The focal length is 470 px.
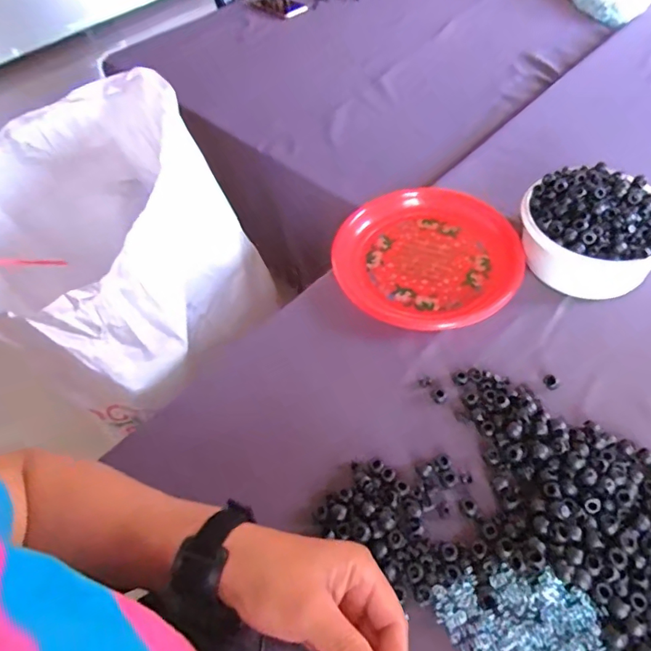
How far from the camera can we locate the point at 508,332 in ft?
1.68

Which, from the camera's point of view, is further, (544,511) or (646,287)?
(646,287)

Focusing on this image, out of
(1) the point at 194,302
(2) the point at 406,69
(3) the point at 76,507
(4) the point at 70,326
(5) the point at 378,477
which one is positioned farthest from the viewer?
(2) the point at 406,69

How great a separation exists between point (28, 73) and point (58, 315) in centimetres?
227.1

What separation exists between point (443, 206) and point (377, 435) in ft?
1.08

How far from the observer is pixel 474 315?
1.701 feet

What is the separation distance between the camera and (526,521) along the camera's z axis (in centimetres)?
39.9

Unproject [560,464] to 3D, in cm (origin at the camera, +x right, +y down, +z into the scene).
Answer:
(20.9, 12.2, 41.5)

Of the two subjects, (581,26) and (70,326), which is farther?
(581,26)

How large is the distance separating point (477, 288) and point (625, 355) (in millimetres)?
172

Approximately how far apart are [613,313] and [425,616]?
36.7 centimetres

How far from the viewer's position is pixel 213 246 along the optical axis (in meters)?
0.66

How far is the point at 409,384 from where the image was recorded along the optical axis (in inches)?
19.73

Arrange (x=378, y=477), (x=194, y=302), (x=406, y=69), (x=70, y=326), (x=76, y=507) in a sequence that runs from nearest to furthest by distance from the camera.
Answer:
(x=76, y=507), (x=378, y=477), (x=70, y=326), (x=194, y=302), (x=406, y=69)

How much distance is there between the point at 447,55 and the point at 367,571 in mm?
960

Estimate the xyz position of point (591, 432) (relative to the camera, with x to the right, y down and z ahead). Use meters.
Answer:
(0.251, 0.099, 0.435)

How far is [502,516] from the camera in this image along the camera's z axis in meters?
0.41

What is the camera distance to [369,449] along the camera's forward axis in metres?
0.48

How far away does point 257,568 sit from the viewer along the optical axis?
31.8 cm

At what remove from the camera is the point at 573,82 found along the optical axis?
2.550 ft

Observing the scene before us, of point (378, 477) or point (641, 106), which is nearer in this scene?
point (378, 477)

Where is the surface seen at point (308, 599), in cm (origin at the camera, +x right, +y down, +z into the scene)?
(-0.8, 16.1, 30.0)

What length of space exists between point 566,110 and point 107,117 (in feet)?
2.29
